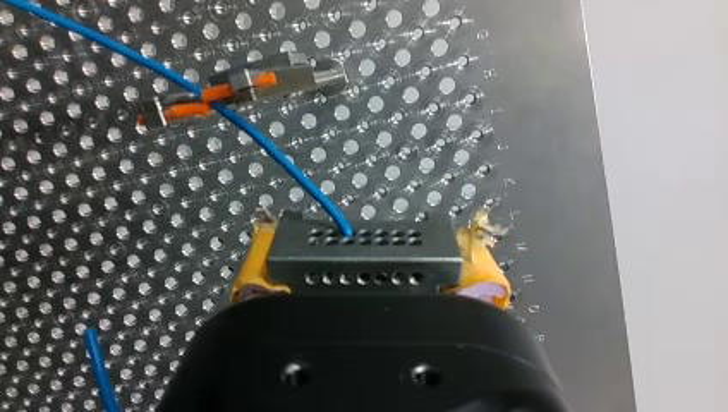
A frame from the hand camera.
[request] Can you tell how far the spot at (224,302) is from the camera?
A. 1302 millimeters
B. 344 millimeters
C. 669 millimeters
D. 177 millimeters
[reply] B
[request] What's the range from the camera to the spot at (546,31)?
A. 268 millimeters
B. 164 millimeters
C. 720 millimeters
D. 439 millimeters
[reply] A
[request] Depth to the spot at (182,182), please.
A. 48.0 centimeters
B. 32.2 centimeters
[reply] B
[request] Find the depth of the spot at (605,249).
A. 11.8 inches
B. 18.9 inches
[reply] A
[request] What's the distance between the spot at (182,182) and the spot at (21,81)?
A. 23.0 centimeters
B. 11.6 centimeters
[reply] B
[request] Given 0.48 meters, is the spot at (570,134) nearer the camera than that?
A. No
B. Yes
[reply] B
